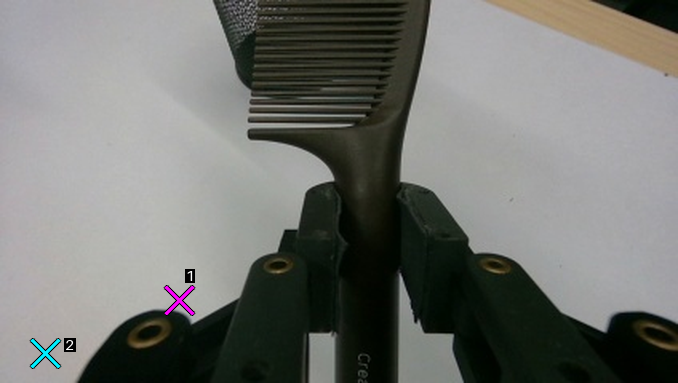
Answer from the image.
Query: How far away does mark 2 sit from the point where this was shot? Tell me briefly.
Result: Roughly 17.8 cm.
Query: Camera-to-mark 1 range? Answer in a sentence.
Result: I'd say 18.9 cm.
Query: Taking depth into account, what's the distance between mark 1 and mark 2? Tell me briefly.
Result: About 6.9 cm apart.
